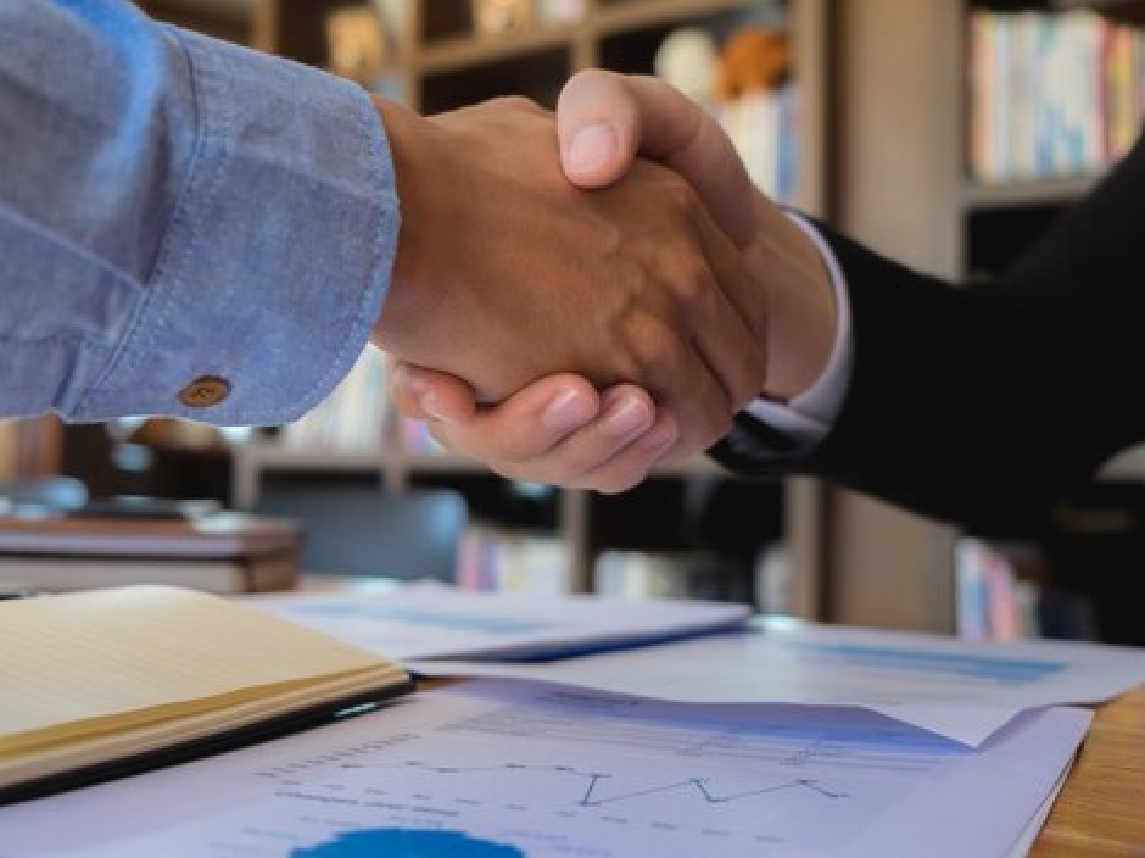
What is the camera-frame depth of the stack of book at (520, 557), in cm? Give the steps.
Edge pixels: (458, 555), (570, 569)
True size across the view ≈ 20.6 cm
Apparent size = √((570 - 458)² + (569 - 555)²) = 113 px
Focal length ≈ 1350 px
Depth = focal length · true size / apparent size = 1350 · 20.6 / 113 = 246.1 cm
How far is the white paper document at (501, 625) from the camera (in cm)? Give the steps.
Edge pixels: (270, 612), (752, 612)
True size across the view ≈ 31.1 cm
Apparent size = 752 - 270 = 482 px
Depth = focal length · true size / apparent size = 1350 · 31.1 / 482 = 87.1 cm
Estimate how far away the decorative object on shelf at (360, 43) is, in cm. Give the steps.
Edge pixels: (358, 5), (359, 81)
True size across the view ≈ 16.3 cm
Apparent size = √((359 - 358)² + (81 - 5)²) = 76 px
Depth = focal length · true size / apparent size = 1350 · 16.3 / 76 = 289.5 cm
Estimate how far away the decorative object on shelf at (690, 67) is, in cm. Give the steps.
Edge pixels: (698, 27), (698, 103)
True size across the view ≈ 13.1 cm
Apparent size = 103 - 27 = 76 px
Depth = focal length · true size / apparent size = 1350 · 13.1 / 76 = 232.7 cm
